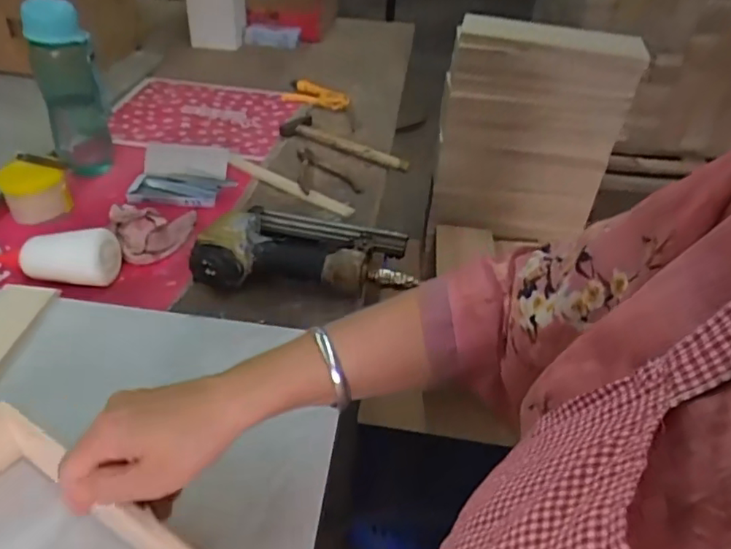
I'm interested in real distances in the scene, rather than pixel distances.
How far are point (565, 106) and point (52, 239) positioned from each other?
30.36 inches

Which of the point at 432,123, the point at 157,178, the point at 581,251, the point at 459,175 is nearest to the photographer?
the point at 581,251

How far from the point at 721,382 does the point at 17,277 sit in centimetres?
73.1

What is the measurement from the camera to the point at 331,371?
40.7cm

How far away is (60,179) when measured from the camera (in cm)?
75.5

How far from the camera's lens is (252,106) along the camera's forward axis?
1117 millimetres

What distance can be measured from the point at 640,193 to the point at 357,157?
181.3 cm

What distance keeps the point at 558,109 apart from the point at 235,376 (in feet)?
2.491

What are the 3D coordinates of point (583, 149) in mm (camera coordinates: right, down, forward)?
(366, -209, 976)

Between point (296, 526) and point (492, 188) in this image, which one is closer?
point (296, 526)

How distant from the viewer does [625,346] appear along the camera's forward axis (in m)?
0.274

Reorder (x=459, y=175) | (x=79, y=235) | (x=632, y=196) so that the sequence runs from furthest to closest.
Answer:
1. (x=632, y=196)
2. (x=459, y=175)
3. (x=79, y=235)

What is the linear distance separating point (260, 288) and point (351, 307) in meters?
0.106

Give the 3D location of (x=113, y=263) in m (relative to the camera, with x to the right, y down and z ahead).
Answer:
(-0.302, -0.014, 0.698)

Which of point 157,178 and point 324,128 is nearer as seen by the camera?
point 157,178

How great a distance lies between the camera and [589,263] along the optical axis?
12.88 inches

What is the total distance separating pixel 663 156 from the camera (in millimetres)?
2361

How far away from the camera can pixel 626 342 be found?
0.274m

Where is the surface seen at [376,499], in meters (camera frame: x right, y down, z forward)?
(0.019, 0.403, 1.045)

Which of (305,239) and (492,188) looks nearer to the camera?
(305,239)

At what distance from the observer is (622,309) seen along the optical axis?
286mm

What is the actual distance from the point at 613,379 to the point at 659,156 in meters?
2.399

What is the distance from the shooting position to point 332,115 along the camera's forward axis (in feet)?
3.643
